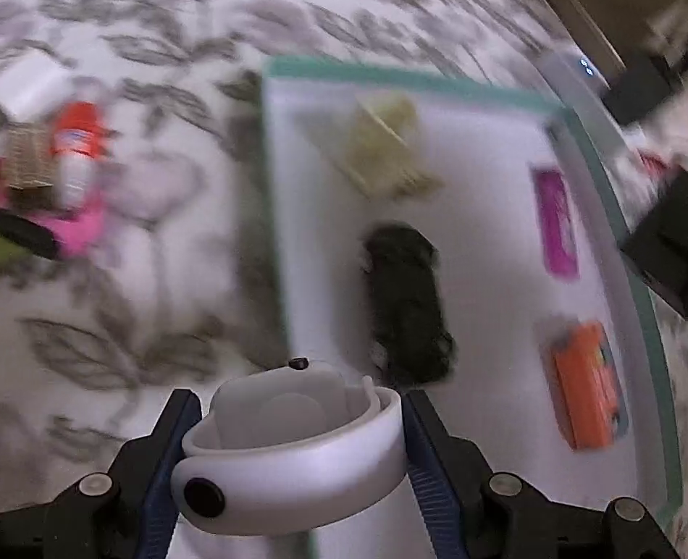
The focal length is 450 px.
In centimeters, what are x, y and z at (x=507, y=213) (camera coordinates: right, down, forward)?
(10.1, -4.0, 25.9)

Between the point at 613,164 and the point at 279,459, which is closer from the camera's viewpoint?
the point at 279,459

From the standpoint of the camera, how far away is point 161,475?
79 mm

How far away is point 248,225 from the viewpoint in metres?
0.213

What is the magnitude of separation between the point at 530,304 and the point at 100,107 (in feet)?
0.891

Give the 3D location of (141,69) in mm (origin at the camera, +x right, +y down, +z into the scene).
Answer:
(-121, -131, 231)

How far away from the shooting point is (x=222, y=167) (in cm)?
22.1

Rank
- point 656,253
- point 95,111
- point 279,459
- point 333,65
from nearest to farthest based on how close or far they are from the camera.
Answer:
point 279,459
point 656,253
point 95,111
point 333,65

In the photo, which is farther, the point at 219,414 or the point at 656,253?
the point at 656,253

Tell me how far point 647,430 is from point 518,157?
0.664 ft

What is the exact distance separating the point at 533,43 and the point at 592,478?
375 millimetres

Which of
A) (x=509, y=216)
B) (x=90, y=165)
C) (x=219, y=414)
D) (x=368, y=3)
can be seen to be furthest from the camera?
(x=368, y=3)

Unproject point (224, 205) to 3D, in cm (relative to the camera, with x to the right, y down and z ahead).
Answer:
(-5.9, -3.7, 21.3)

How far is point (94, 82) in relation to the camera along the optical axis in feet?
0.720

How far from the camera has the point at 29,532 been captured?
0.058 m

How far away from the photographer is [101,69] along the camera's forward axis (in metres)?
0.224

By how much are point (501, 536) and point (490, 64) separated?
35.2 cm

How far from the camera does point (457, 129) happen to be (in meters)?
0.274

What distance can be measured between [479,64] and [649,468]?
0.322 metres

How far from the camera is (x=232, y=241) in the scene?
207mm

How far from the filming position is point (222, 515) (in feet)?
0.262

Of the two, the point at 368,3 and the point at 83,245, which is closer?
the point at 83,245

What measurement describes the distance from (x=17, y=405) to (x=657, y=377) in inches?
13.84
